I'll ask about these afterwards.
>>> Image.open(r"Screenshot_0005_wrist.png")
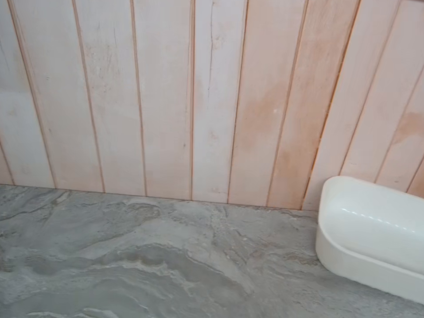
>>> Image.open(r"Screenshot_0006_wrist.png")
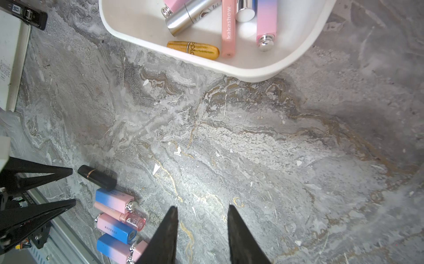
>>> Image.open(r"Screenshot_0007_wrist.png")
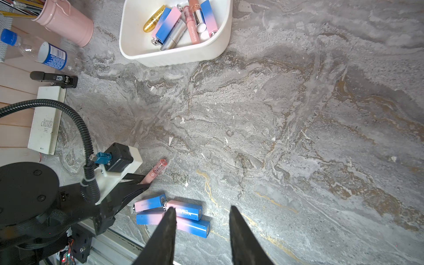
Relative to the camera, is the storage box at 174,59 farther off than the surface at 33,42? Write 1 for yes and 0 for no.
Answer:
0
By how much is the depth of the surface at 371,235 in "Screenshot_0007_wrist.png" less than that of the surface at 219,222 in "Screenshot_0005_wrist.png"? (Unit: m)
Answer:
0.298
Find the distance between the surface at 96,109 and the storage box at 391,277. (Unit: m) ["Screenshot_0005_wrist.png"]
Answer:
0.487
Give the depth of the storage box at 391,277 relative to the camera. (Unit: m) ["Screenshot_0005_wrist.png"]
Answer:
0.366
